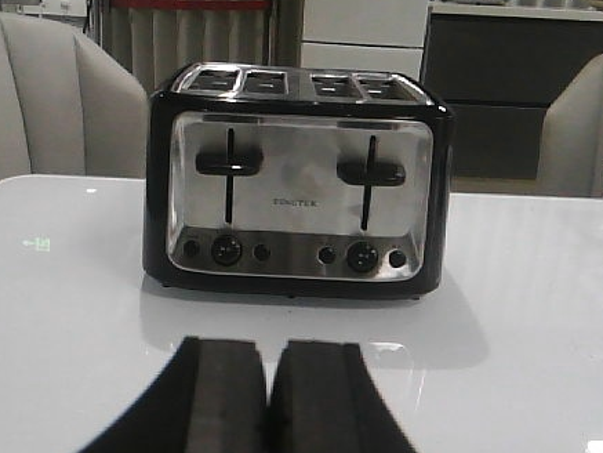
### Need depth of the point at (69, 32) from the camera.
About 159.6 cm

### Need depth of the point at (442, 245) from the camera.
About 58.3 cm

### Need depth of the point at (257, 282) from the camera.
About 57.4 cm

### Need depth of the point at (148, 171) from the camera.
About 55.2 cm

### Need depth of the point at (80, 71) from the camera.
About 160.1 cm

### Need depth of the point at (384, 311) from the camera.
About 58.8 cm

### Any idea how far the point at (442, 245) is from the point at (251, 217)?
About 16.4 cm

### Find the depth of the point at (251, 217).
About 56.6 cm

